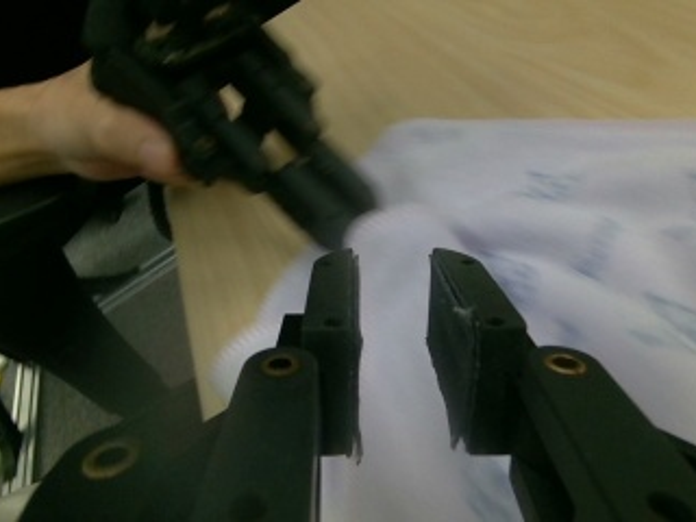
Looking through the camera, the cloth at x=597, y=283 is about 16.2 centimetres away.
The point at x=642, y=242 lies at roughly 16.5 centimetres from the camera.
The z-distance from the camera to the point at x=629, y=199 is 17.8 centimetres.
